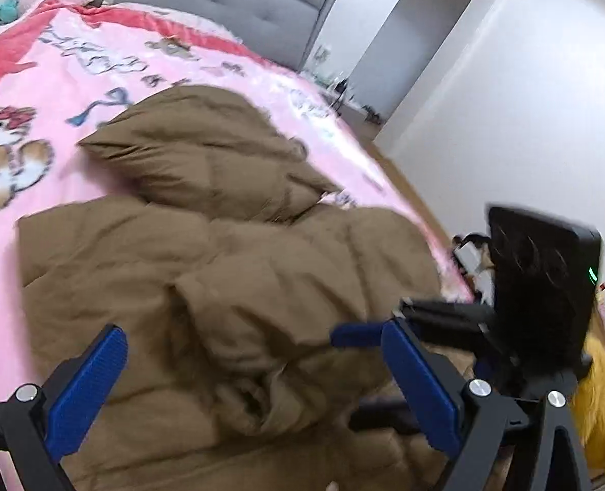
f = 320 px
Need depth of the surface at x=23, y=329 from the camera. 17.0cm.
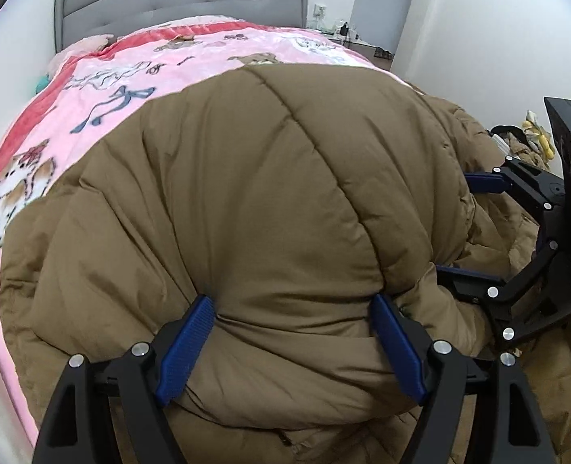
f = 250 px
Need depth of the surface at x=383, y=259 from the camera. 10.1cm.
